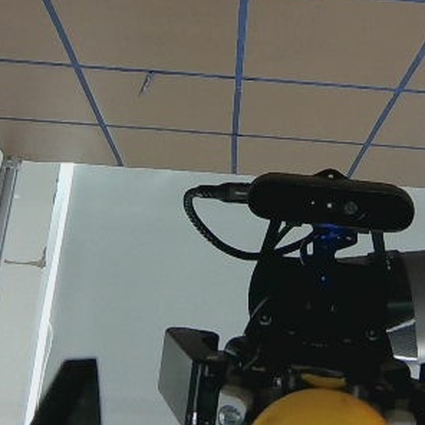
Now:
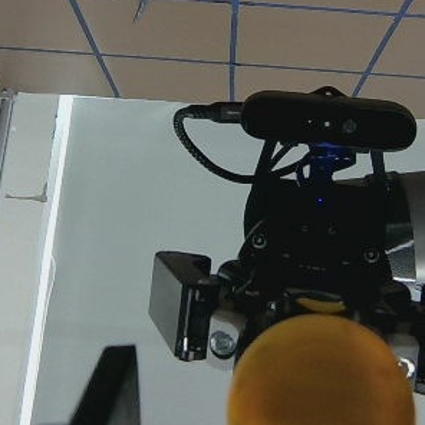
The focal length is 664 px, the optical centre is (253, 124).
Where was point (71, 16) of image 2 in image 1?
[78, 90]
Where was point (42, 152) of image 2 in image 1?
[42, 217]
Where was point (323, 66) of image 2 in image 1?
[324, 137]
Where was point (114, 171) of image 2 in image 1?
[114, 236]
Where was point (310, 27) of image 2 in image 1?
[312, 102]
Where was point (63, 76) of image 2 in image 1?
[68, 146]
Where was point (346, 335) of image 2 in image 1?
moved
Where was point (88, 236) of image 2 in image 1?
[86, 303]
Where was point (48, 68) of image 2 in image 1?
[53, 138]
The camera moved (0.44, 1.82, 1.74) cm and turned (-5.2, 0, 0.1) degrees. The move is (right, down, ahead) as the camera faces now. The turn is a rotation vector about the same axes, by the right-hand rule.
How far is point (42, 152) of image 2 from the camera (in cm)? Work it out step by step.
Same point in image 1: (42, 217)
Lens distortion: small
Without the rotation = (42, 217) rotated by (5.2, 0, -0.1) degrees = (44, 157)
Parallax in y = 157 - 152 = 5 px, too small to triangulate
Depth: about 246.1 cm
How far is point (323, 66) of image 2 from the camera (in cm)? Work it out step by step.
Same point in image 1: (324, 137)
Lens distortion: small
Without the rotation = (324, 137) rotated by (5.2, 0, -0.1) degrees = (324, 77)
Parallax in y = 77 - 66 = 11 px
Pixels from centre = 77 - 124 = -47 px
Depth = (focal length * move down - pixels from centre * move ahead) / parallax = (664 * 1.82 - (-47) * 1.74) / 11 = (1208.48 - (-81.78)) / 11 = 1290.26 / 11 = 117.3 cm
